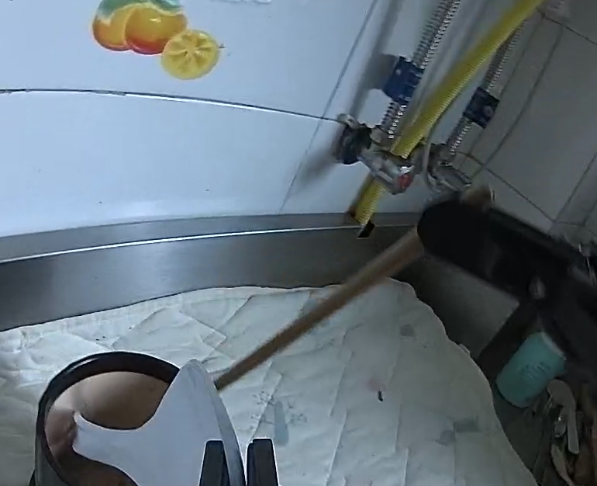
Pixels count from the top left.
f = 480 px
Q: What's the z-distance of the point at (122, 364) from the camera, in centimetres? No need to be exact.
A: 26 centimetres or so.
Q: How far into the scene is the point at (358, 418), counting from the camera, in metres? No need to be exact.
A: Approximately 0.45 metres.
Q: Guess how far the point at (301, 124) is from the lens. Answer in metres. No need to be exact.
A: Somewhere near 0.43 metres.
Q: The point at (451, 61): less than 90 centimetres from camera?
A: Yes.
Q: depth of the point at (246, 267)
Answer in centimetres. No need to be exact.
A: Roughly 46 centimetres.
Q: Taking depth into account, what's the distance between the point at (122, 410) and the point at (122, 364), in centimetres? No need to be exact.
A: It comes to 3 centimetres.
